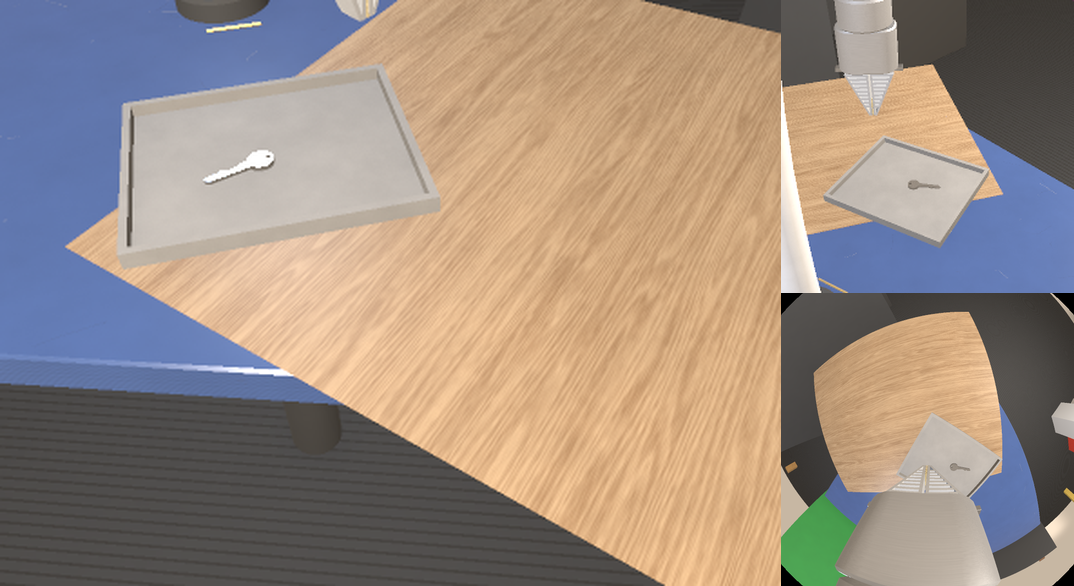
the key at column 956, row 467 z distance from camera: 27.1 centimeters
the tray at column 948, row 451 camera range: 26.5 centimeters
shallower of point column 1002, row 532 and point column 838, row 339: point column 838, row 339
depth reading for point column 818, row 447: 124.5 centimeters
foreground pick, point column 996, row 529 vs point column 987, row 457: point column 987, row 457
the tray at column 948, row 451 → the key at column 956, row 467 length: 4.6 centimeters
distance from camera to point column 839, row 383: 23.8 centimeters
